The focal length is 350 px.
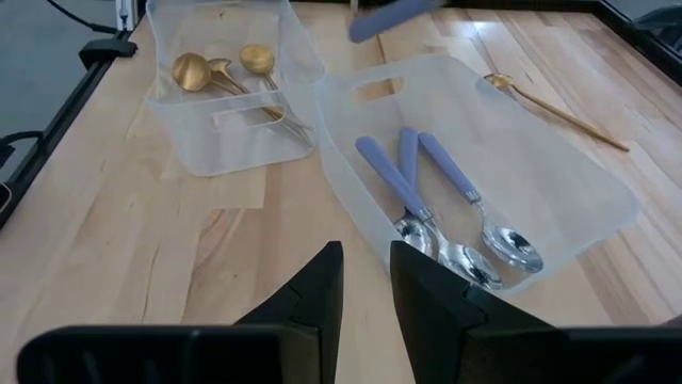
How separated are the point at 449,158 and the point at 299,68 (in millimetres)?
227

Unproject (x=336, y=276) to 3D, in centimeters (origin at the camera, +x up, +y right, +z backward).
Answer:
(-1.9, -0.1, -8.0)

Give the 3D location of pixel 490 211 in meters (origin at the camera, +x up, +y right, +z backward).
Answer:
(-0.016, 0.134, -0.306)

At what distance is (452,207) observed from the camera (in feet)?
1.00

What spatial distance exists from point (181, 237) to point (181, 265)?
25 mm

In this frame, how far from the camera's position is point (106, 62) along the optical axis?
41.9 cm

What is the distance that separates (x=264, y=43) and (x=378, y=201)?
305 millimetres

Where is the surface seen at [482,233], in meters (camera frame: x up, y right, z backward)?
(-0.032, 0.117, -0.284)

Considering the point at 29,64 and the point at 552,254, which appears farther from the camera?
the point at 29,64

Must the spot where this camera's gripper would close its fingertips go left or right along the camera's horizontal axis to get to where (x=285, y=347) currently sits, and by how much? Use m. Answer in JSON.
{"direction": "left", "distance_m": 0.016}

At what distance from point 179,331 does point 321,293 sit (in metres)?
0.04

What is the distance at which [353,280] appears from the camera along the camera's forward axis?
0.844 ft

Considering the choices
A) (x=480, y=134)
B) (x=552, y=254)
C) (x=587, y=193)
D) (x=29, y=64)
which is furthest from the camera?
(x=29, y=64)

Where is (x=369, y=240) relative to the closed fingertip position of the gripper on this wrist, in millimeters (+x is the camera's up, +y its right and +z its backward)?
(-19, 13, -170)

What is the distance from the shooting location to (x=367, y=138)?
319mm

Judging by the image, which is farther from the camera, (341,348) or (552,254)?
(552,254)

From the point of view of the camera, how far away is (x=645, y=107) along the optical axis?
0.43 m

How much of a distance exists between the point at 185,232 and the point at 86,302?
78 millimetres

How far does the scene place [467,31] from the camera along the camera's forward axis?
537 millimetres

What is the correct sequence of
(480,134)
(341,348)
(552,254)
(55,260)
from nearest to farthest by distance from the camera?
(341,348) < (55,260) < (552,254) < (480,134)

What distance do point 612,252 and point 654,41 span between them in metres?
0.43

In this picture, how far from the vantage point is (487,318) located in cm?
6.1

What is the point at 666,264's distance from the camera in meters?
0.28

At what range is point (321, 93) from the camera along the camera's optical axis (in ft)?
0.96

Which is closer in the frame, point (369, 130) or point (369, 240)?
point (369, 240)

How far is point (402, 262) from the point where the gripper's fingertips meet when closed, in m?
0.02

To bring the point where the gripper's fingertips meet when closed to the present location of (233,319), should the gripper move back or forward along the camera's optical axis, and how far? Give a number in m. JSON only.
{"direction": "forward", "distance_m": 0.124}
